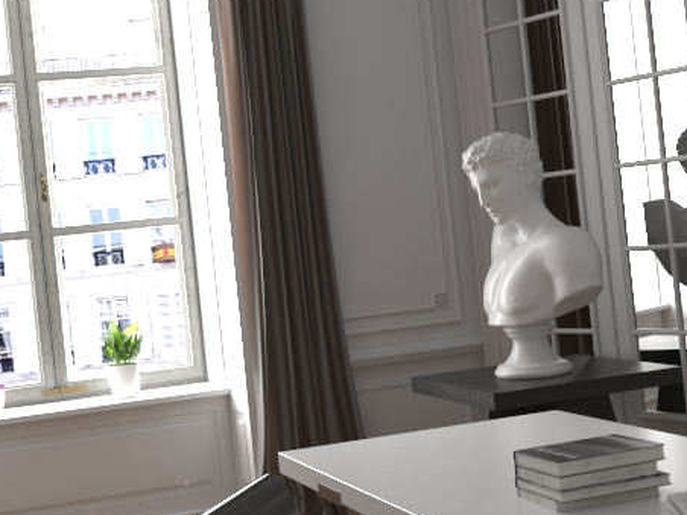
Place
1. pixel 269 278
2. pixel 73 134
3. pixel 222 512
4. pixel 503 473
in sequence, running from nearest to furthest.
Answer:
pixel 222 512
pixel 503 473
pixel 269 278
pixel 73 134

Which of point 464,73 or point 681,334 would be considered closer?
point 681,334

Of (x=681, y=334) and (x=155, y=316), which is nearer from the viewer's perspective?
(x=681, y=334)

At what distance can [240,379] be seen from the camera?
234 inches

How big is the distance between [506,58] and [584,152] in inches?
24.0

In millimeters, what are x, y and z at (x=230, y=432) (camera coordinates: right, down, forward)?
(-525, 806, 6215)

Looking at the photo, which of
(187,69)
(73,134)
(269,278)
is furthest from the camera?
(73,134)

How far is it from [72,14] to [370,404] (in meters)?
4.34

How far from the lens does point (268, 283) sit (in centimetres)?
580

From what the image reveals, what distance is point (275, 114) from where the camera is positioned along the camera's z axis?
583cm

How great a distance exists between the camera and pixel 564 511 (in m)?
2.81

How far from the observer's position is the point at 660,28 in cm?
518

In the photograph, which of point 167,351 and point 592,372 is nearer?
point 592,372

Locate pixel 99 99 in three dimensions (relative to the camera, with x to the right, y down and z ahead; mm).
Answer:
(-1686, -1092, 9189)

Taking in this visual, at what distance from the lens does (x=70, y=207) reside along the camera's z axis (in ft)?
30.0

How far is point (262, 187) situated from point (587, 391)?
174cm

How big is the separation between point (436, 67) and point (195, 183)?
1.25 meters

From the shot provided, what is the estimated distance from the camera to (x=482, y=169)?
5002 mm

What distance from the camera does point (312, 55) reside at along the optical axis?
6.00 meters

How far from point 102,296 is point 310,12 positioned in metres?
3.79

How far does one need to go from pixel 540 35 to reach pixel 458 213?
951mm

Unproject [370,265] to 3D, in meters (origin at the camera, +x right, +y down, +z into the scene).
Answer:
(0.12, 0.03, 6.08)

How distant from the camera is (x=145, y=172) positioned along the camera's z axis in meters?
9.25
